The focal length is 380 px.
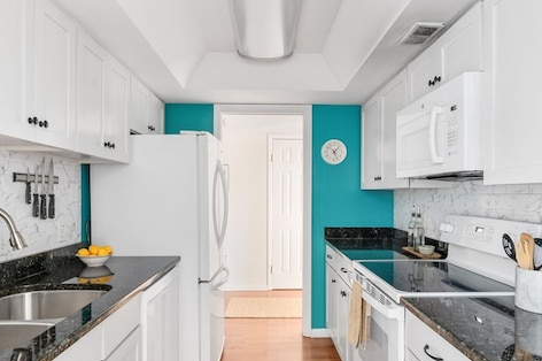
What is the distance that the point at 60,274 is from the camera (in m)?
2.15

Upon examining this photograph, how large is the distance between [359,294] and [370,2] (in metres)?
1.59

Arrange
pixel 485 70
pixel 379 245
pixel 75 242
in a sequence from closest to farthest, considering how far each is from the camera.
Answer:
pixel 485 70 < pixel 75 242 < pixel 379 245

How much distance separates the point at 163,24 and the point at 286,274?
4025 mm

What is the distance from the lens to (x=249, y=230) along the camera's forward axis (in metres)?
5.52

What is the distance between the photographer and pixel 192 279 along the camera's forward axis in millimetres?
2654

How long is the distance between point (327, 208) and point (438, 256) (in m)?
1.35

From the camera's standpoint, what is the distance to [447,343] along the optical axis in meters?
1.21

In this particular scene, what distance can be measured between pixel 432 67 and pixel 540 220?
0.96m

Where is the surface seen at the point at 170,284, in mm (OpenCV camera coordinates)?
(-651, 676, 2447)

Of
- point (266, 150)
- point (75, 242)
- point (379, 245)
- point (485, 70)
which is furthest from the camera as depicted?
point (266, 150)

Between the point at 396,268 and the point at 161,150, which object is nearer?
the point at 396,268

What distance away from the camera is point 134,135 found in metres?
2.75

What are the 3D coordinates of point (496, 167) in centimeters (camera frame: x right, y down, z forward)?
(90, -5, 152)

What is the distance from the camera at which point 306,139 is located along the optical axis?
3805 mm

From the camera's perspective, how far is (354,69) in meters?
2.76

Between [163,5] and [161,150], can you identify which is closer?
[163,5]

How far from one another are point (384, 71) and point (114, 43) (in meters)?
1.75

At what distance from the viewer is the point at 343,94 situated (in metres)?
3.36

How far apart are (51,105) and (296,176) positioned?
407cm

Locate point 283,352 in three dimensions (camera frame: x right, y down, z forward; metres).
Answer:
(0.11, 1.50, 3.26)

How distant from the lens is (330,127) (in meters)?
3.78

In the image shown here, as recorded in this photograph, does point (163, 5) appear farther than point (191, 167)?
No
